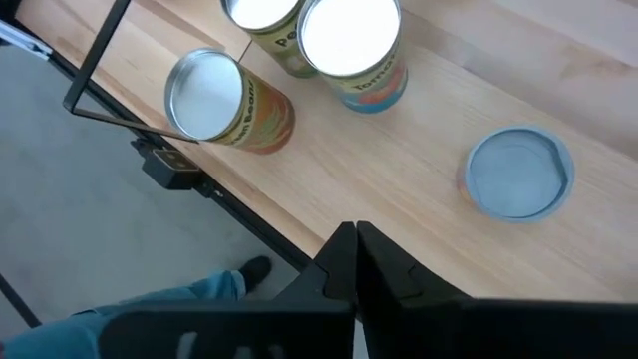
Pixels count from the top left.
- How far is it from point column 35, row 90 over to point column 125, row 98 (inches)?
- Best guess: 69.8 in.
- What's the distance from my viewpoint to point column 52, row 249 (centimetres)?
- It's about 162.3 cm away.
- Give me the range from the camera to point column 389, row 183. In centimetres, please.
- About 29.4 cm.
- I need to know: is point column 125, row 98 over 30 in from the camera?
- nope
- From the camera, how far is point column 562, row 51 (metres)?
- The camera is 0.296 m from point column 562, row 51.
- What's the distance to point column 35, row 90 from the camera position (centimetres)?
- 166.4 cm from the camera.
